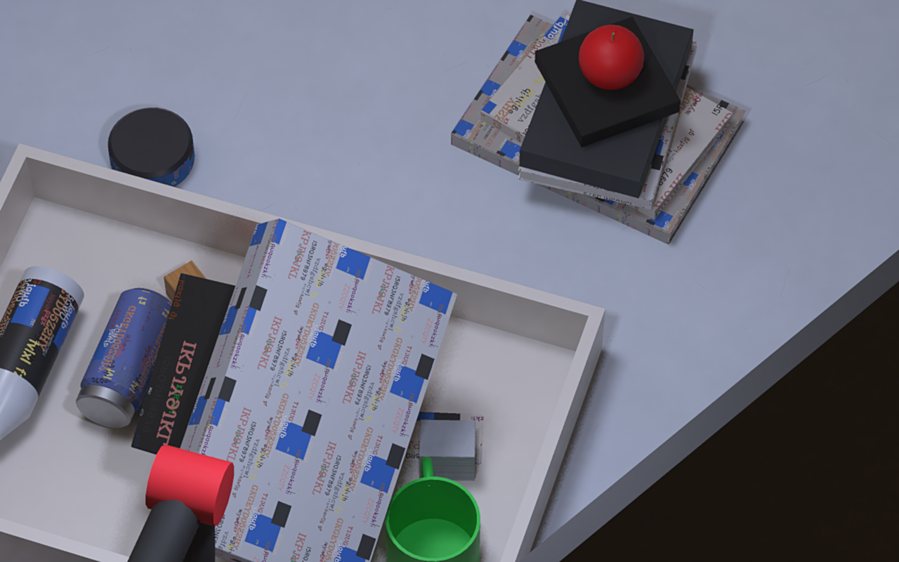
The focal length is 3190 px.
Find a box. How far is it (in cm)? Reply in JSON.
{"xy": [600, 105], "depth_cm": 311.5}
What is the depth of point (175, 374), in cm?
291.9
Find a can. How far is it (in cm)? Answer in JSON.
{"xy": [152, 146], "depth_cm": 317.2}
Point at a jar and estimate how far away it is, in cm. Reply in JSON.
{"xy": [124, 358], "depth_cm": 301.3}
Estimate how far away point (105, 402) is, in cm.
299.5
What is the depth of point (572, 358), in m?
3.082
